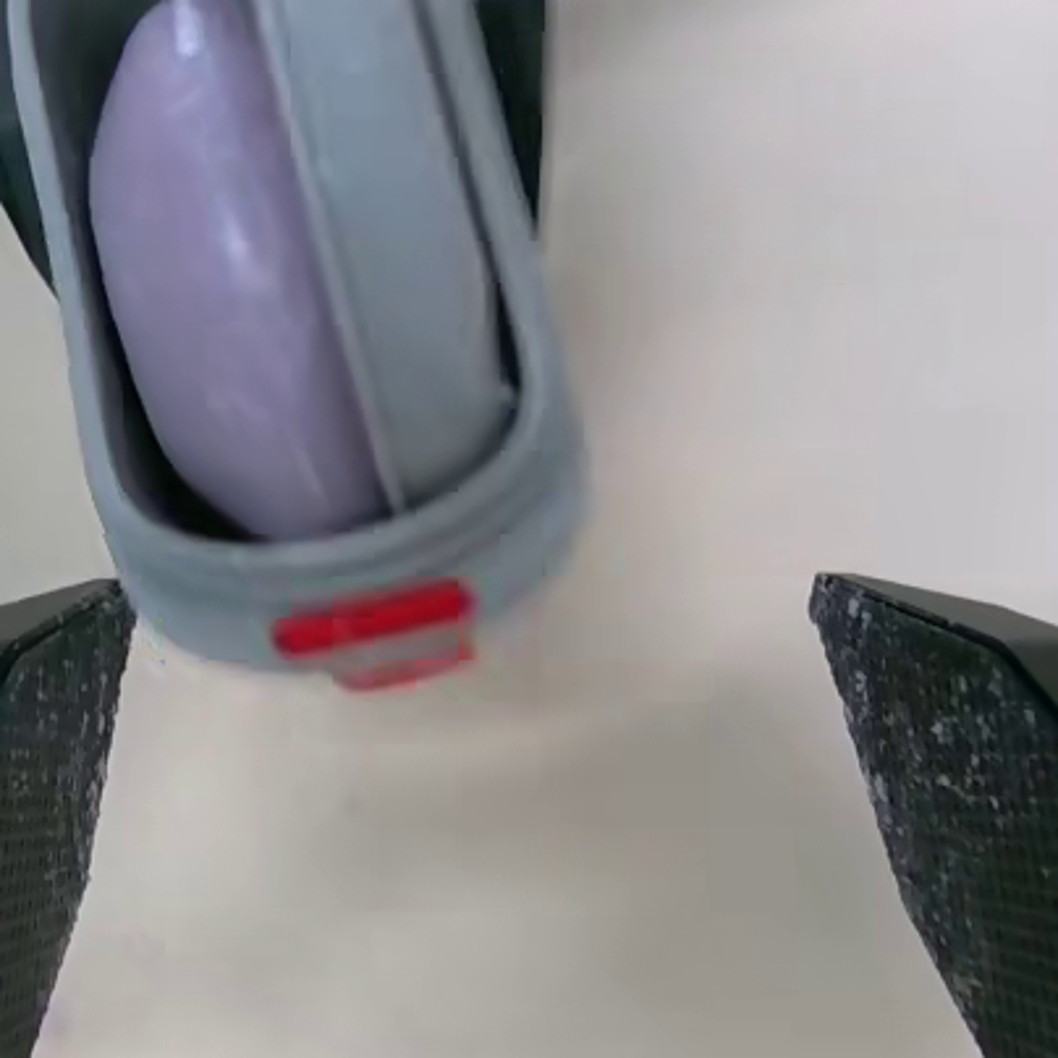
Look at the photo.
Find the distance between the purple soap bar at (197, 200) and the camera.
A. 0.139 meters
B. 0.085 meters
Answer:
B.
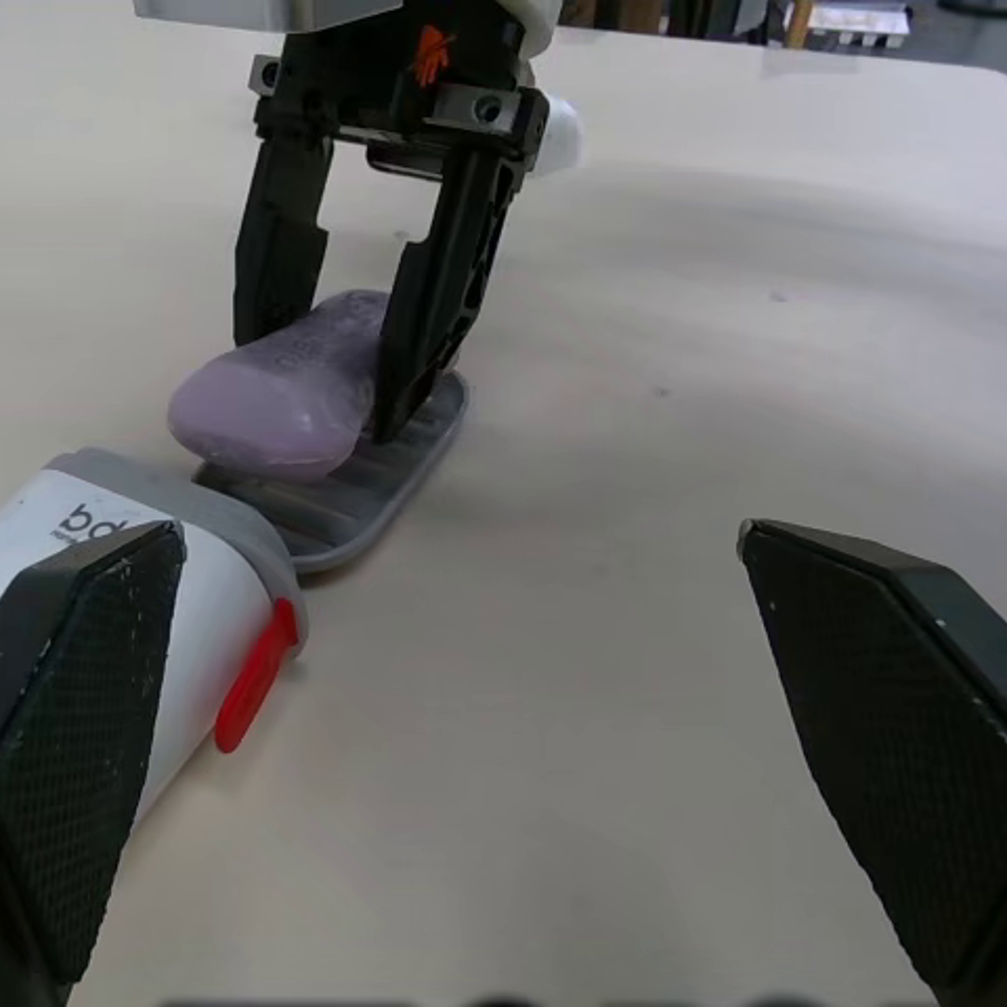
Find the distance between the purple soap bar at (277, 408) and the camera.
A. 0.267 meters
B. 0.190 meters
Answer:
B.
